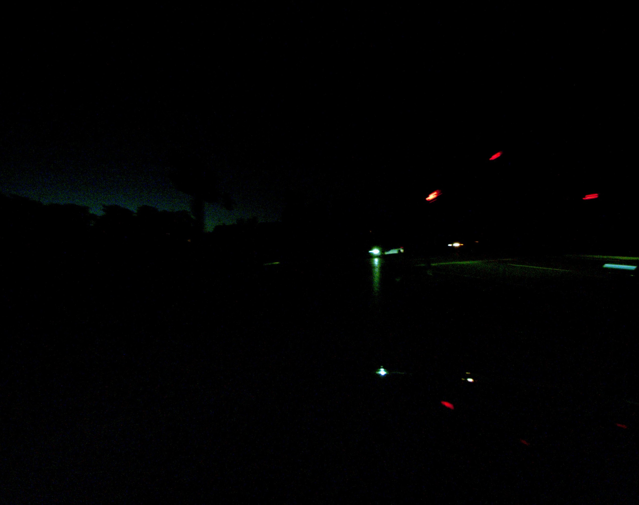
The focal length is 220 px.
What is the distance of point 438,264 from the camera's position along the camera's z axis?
15.1 metres

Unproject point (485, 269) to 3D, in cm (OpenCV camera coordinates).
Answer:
(871, 78, 1187)

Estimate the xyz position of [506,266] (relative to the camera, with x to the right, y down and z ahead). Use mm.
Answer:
(10435, 622, 12604)

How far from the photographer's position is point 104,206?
37.5 m

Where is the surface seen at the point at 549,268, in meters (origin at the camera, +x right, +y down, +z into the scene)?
(11.08, 0.67, 10.88)

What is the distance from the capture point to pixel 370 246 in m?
40.4

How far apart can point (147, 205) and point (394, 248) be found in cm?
6950

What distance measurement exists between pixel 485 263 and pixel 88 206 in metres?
60.3

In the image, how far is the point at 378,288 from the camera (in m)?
8.83

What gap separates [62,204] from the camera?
3999cm

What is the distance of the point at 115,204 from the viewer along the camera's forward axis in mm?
40417

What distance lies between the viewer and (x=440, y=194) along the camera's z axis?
47.8 m

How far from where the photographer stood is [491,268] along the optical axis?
40.1 ft

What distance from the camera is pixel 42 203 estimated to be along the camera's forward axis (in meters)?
40.6
